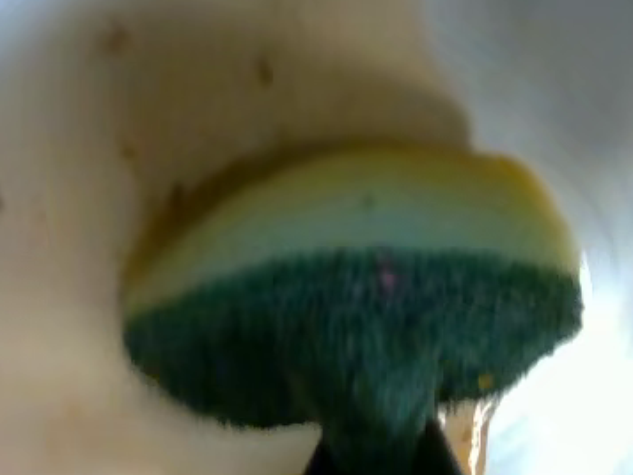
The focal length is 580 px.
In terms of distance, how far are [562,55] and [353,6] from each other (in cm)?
3.8

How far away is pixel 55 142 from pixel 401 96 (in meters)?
0.049

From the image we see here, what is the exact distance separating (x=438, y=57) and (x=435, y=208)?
0.95 inches

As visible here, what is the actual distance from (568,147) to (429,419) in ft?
0.178

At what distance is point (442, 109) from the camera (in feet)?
0.297

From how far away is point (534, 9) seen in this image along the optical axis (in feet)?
0.290

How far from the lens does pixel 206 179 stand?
0.283 feet

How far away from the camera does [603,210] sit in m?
0.105

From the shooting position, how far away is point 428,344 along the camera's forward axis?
0.261 ft

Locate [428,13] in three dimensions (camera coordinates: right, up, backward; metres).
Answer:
(0.017, 0.034, -0.085)

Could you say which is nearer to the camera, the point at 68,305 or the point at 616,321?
the point at 68,305

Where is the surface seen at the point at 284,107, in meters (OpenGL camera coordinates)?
(-0.004, 0.019, -0.085)

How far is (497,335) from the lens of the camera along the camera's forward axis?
83 mm

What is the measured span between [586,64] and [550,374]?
64 mm

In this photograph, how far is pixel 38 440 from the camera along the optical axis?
0.310ft

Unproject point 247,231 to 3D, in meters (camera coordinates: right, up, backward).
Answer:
(-0.009, 0.001, -0.083)

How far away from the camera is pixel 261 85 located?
8.3cm

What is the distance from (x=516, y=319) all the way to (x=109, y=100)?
6.5cm

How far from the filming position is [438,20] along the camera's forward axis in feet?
0.281

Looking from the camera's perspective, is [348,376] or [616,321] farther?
[616,321]
